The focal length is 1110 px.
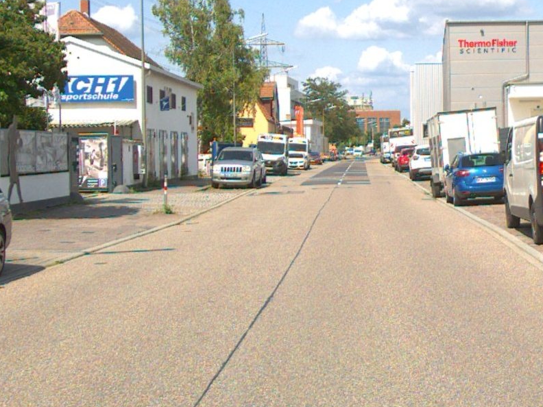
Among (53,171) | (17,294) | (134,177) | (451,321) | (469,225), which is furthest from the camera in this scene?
(134,177)

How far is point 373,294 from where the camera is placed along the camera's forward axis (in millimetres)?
11710

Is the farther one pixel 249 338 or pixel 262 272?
pixel 262 272

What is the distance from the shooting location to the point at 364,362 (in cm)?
797

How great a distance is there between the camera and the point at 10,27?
86.2 feet

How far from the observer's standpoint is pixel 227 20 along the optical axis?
252ft

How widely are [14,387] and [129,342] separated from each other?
1.67m

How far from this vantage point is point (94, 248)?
18.9m

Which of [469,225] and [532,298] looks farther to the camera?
[469,225]

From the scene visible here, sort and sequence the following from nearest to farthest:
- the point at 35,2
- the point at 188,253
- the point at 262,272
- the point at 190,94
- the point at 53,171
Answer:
the point at 262,272, the point at 188,253, the point at 35,2, the point at 53,171, the point at 190,94

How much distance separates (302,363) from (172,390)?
3.87 ft

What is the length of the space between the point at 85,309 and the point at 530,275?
5.42 meters

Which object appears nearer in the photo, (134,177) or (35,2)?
(35,2)

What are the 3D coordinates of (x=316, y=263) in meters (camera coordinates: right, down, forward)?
(0.61, 0.77, 14.97)

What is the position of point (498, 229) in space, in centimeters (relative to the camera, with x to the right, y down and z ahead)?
(423, 47, 2037)

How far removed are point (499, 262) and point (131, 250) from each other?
6570mm

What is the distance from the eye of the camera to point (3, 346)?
9.28 m

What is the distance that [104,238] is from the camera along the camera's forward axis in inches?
829

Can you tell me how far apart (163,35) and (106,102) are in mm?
24916

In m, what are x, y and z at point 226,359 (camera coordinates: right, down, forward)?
(-0.32, 1.07, 8.12)

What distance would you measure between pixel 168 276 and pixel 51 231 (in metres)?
9.30

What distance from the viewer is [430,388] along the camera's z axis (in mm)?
7130

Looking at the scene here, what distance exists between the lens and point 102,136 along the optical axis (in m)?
40.3
